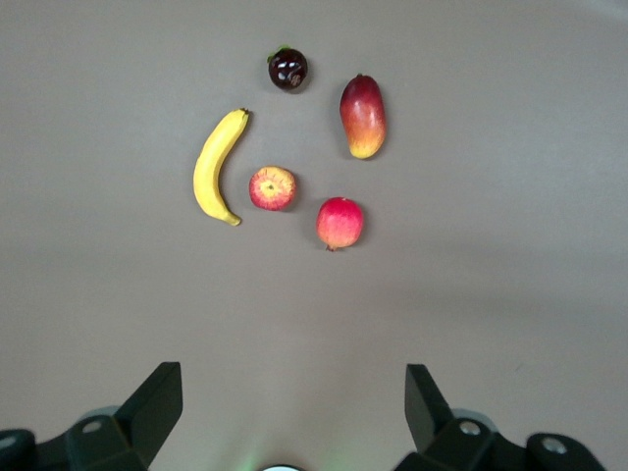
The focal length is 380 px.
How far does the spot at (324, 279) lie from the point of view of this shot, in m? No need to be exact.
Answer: 0.67 m
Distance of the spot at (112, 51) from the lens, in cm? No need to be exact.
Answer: 64 cm
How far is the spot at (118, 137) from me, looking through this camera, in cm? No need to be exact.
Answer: 66 cm
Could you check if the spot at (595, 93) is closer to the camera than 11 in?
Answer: no
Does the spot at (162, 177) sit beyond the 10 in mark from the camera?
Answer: yes
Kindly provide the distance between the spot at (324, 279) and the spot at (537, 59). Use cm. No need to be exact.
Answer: 48 cm
